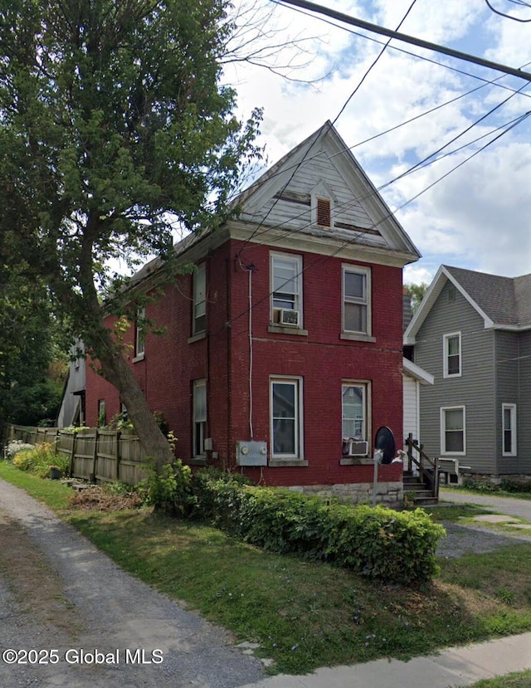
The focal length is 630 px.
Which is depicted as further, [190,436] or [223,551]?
[190,436]

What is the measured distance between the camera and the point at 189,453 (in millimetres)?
15547

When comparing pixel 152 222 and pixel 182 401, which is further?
pixel 182 401

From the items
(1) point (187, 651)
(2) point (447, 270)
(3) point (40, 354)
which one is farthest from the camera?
(3) point (40, 354)

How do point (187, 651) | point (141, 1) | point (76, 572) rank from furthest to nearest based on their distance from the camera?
1. point (141, 1)
2. point (76, 572)
3. point (187, 651)

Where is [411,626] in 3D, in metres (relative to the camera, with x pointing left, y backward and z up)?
(-1.53, -6.57, -2.96)

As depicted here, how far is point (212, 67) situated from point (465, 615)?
1040 centimetres

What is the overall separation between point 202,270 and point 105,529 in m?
6.76

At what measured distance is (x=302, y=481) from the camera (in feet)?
46.5

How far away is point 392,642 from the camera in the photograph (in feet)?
20.5

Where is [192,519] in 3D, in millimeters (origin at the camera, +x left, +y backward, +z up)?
(1394, -12023, -3361)

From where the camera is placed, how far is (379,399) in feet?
51.1

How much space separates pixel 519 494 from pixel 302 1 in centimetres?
1971

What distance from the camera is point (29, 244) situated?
39.1ft

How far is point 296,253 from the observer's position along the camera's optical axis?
14836 mm

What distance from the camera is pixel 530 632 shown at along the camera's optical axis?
22.8 ft

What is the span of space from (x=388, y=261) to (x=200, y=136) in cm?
668

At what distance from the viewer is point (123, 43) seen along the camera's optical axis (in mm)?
12133

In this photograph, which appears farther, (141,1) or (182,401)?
(182,401)

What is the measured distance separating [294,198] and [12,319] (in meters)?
7.50

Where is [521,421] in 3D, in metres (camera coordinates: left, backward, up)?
(-9.53, -23.33, -2.87)

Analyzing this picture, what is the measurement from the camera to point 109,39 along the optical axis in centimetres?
1177

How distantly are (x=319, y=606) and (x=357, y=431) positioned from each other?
8.77 metres
